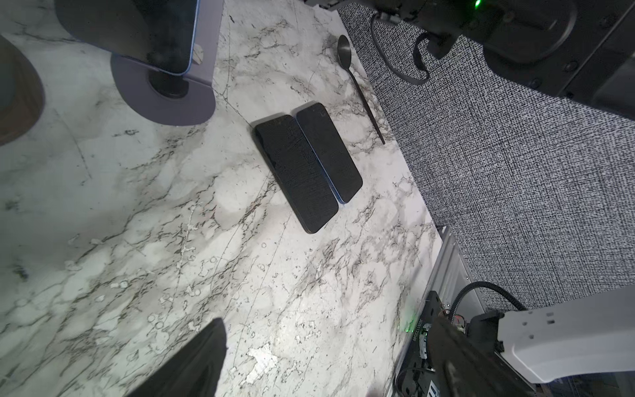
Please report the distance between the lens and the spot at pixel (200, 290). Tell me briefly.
Along the camera's viewing axis, the spot at pixel (200, 290) is 20.2 cm out.
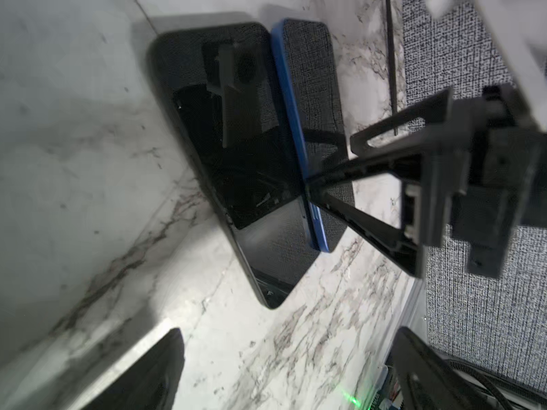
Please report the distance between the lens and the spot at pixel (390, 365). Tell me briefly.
Along the camera's viewing axis, the spot at pixel (390, 365) is 32.6 cm out.
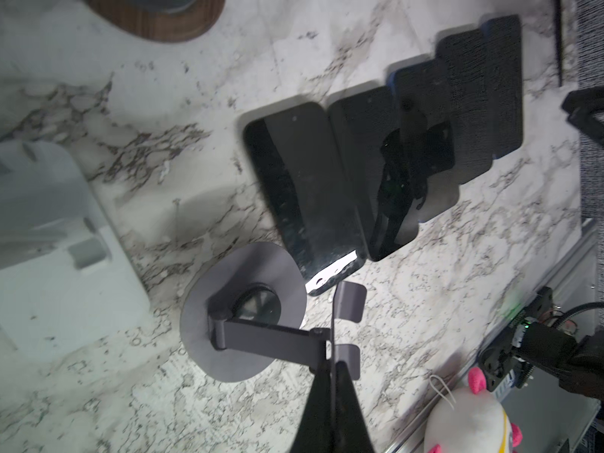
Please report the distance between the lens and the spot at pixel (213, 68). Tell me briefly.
Along the camera's viewing axis, the spot at pixel (213, 68) is 18.6 cm out.
